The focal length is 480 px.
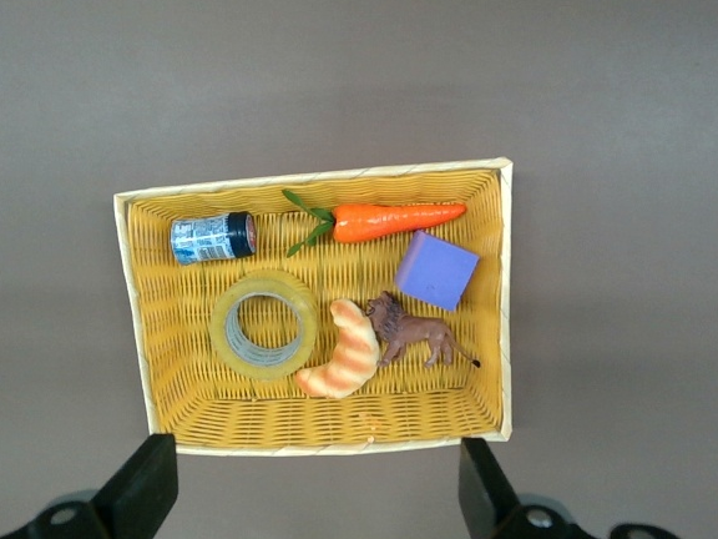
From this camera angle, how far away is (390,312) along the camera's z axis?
20.42 inches

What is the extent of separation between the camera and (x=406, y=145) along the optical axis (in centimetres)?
52.0

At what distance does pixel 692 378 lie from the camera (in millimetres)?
557

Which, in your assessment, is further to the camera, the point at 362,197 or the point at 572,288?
the point at 572,288

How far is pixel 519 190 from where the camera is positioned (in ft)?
1.73

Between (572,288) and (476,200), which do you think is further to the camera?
(572,288)

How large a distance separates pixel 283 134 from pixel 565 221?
322mm

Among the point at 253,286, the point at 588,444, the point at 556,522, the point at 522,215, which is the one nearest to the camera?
the point at 556,522

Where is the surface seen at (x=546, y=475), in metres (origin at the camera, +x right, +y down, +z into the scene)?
(0.226, 0.248, 0.577)

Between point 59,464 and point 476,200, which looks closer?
point 476,200

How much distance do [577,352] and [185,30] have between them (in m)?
0.56

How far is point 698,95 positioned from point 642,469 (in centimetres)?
42.9

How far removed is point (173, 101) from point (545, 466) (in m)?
0.59

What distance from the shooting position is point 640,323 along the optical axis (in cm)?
54.7

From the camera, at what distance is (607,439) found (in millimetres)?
569

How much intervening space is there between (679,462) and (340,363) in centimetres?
42.5

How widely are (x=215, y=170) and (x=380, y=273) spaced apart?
214 mm

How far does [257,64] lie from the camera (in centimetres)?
50.8

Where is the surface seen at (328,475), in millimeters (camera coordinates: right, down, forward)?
(-37, 251, 583)

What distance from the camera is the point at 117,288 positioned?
0.55m

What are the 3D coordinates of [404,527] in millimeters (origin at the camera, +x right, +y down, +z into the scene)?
(56, 319, 592)

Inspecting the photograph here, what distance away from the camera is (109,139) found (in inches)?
20.53

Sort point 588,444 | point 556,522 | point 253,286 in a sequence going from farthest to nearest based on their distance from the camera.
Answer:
point 588,444 → point 253,286 → point 556,522
